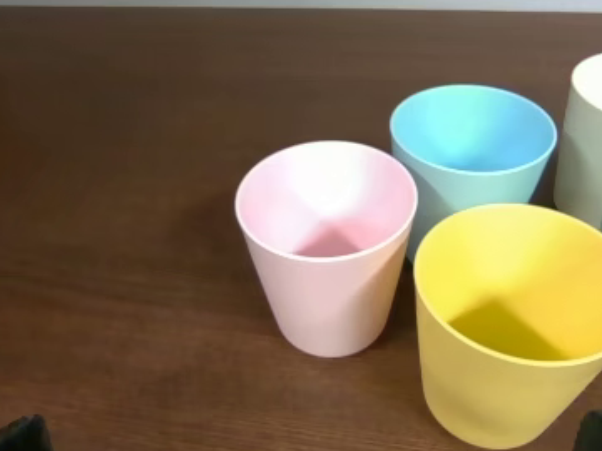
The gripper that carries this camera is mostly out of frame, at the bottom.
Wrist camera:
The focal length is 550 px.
Q: Sideways adjustment for the pale yellow-green cup at 529,284 (cm)?
A: Right: 8.9 cm.
Q: In a straight line, how far is the pink cup at 325,204 from the fingertips (cm)?
A: ~18.3 cm.
Q: Is the target, the blue cup at 474,132, left or right of where the fingers are?
A: Right.
Q: How far ahead of your fingertips is the blue cup at 474,132, counting only the way the gripper faces (cm)?
A: ~22.1 cm.
Q: Is the pale yellow-green cup at 529,284 beyond where the jaws end up after a 30 cm advance along their pointing direction?
A: No.
